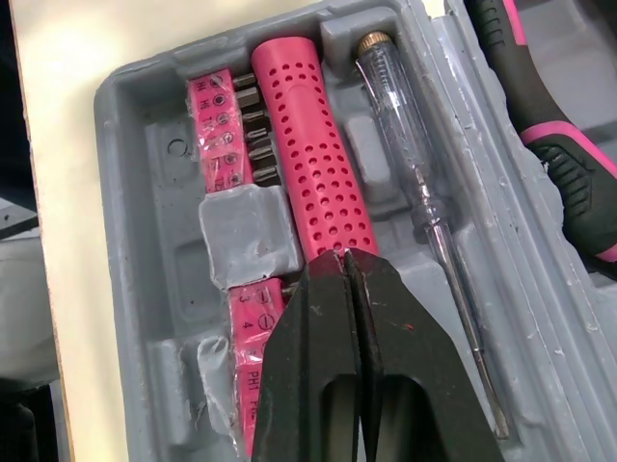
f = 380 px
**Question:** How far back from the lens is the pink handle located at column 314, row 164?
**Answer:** Approx. 12.1 centimeters

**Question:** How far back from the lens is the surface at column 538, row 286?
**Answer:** Approx. 10.1 centimeters

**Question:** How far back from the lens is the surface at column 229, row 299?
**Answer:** Approx. 11.3 centimeters

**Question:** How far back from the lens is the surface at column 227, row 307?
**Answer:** Approx. 11.4 centimeters

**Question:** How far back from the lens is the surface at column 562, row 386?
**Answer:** Approx. 9.5 centimeters

